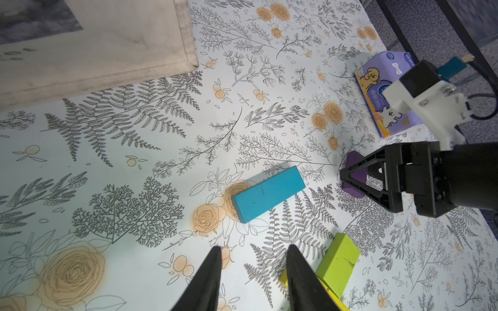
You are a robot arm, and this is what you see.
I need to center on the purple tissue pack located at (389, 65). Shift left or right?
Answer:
Right.
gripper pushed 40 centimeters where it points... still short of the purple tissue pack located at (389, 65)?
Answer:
No.
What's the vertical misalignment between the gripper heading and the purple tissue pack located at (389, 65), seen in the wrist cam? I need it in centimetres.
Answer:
8.1 centimeters up.
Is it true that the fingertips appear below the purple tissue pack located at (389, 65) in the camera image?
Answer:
Yes.
